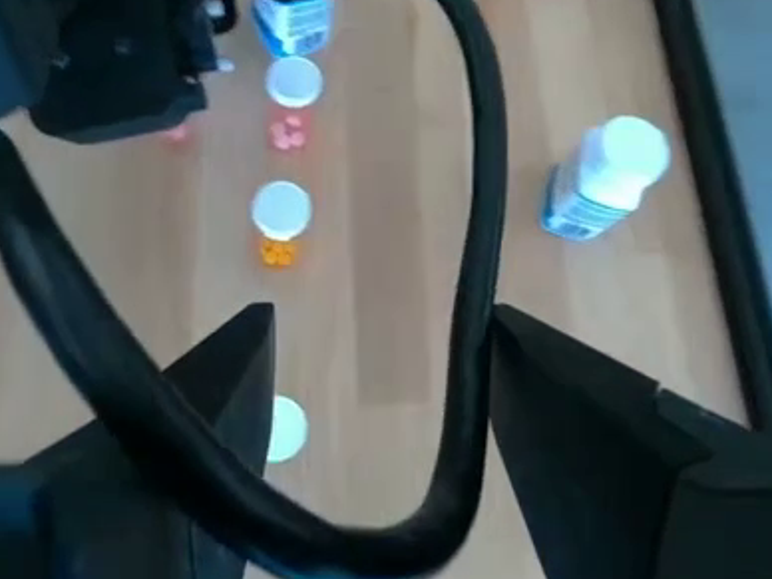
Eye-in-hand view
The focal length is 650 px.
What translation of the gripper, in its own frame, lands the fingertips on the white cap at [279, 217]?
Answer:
left 0.023 m, down 0.045 m, forward 0.185 m
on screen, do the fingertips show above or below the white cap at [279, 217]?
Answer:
below
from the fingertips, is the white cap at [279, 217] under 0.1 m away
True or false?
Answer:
false
